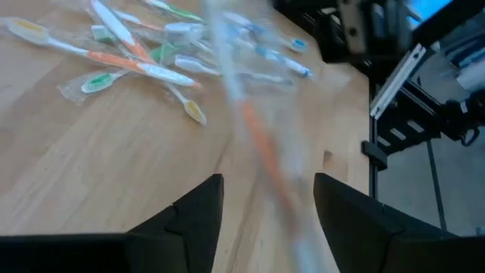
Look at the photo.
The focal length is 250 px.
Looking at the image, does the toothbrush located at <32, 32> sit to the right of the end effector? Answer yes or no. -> no
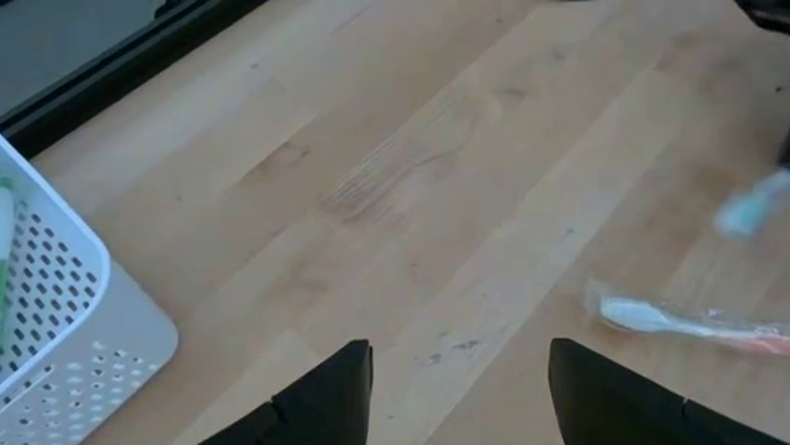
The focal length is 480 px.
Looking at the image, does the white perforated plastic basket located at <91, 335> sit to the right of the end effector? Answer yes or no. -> no
